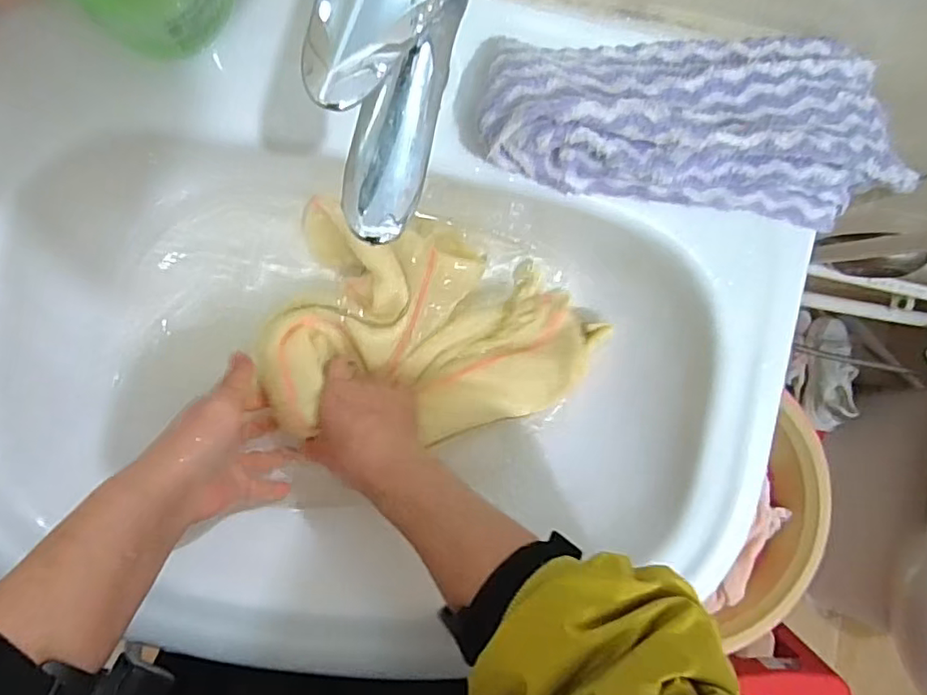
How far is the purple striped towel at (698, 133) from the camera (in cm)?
36.0
